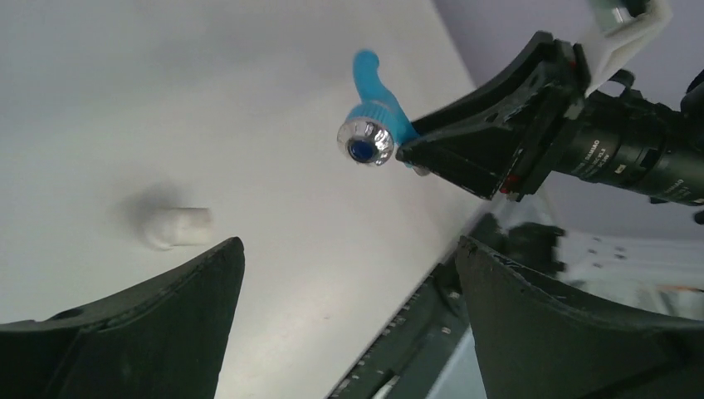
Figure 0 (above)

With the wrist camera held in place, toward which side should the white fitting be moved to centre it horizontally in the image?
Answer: right
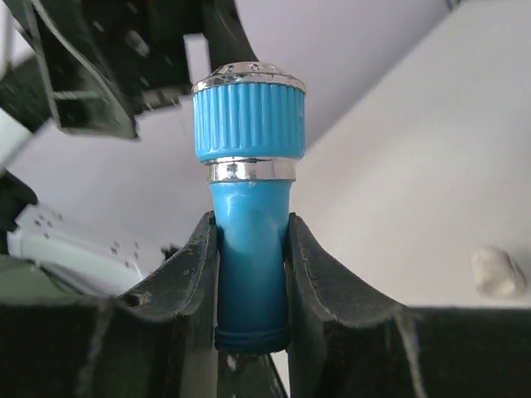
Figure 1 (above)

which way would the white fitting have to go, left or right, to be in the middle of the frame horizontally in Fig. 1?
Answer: left
